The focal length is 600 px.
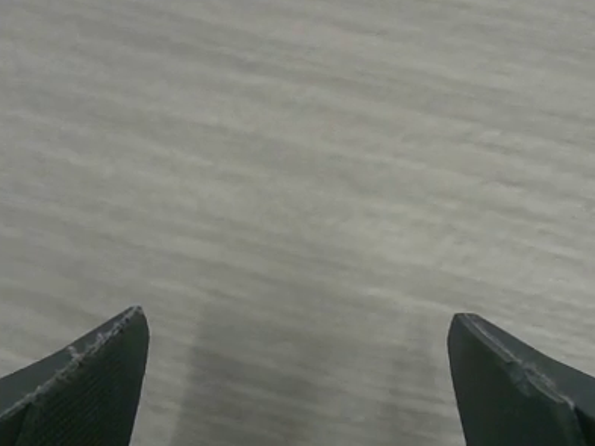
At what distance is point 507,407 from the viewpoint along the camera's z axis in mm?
111

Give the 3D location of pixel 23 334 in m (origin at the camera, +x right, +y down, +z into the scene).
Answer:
(-0.084, 0.034, 0.182)

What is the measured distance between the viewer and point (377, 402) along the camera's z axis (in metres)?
0.172

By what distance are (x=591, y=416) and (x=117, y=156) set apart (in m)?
0.173

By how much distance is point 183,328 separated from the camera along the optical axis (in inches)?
7.17

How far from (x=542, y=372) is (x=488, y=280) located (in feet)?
0.290

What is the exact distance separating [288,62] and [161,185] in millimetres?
68

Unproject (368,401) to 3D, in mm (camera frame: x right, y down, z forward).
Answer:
(21, 53, 172)

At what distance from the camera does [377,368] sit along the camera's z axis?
0.578ft

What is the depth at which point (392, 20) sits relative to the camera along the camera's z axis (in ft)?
0.781

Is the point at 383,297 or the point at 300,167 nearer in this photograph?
the point at 383,297

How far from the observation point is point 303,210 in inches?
7.88

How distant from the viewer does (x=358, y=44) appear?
0.762 feet

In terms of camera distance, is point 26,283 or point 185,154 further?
point 185,154

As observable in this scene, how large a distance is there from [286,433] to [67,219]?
100 millimetres

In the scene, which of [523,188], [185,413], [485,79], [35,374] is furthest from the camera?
[485,79]

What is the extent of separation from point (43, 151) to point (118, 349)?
0.357 feet

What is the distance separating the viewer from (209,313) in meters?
0.184

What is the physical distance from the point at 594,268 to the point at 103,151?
171mm

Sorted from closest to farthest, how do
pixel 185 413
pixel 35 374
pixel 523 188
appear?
pixel 35 374 → pixel 185 413 → pixel 523 188

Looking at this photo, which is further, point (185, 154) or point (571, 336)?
point (185, 154)

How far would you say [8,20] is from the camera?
0.239 m

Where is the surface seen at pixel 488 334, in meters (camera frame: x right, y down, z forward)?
(0.042, 0.025, 0.128)
